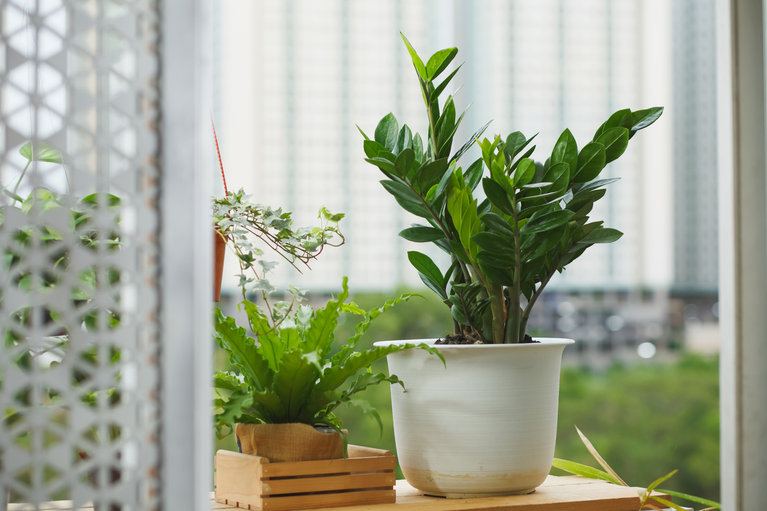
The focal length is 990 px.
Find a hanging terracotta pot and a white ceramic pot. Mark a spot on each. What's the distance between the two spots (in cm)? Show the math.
Hanging terracotta pot: at (218, 263), depth ≈ 128.5 cm
White ceramic pot: at (476, 417), depth ≈ 119.3 cm
Difference in the image plane ≈ 37.7 cm
Depth difference = 128.5 − 119.3 = 9.2 cm
Total distance = √(difference in the image plane² + depth difference²) = √(37.7² + 9.2²) = 38.8 cm
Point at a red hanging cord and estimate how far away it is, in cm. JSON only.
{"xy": [219, 156], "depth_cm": 129.6}
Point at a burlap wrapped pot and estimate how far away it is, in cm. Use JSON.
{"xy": [289, 442], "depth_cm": 117.8}
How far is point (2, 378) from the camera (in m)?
0.93
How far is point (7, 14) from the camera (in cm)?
97.0
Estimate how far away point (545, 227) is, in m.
1.19
